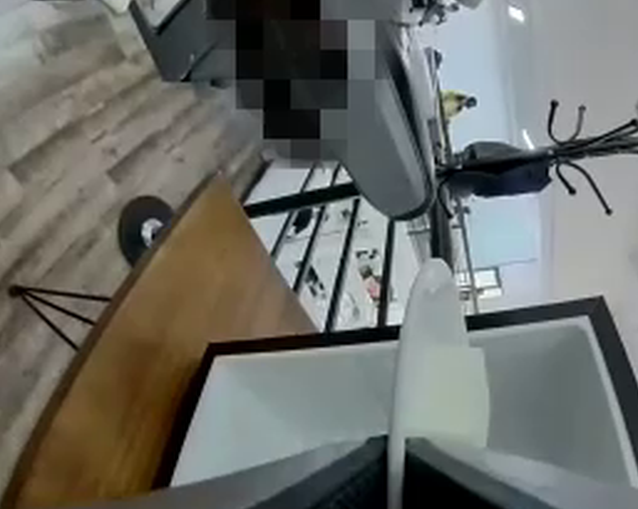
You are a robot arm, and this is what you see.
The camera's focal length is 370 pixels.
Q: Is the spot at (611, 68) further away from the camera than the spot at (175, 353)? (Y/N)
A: Y
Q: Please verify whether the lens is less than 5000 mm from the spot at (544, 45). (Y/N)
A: Y
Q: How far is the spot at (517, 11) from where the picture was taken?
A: 3574 mm
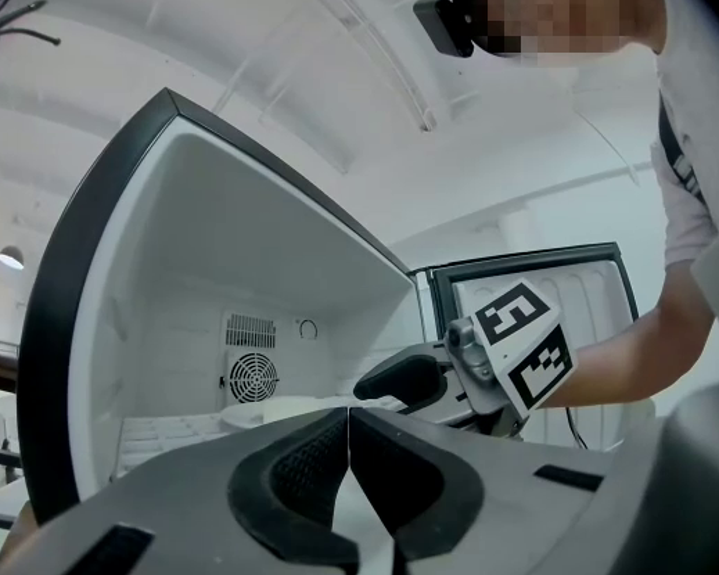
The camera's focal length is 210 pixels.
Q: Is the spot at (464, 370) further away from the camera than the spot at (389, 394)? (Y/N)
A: N
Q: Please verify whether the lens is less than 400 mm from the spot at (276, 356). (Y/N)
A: Y
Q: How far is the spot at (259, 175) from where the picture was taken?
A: 141 mm
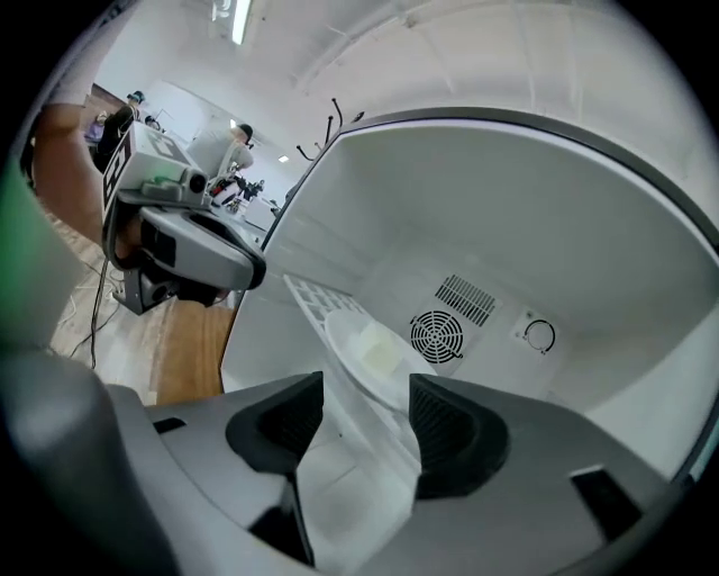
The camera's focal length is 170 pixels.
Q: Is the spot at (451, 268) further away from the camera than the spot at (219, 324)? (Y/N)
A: N
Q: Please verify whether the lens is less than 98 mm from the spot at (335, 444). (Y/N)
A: N
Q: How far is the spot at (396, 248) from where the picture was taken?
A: 337 mm
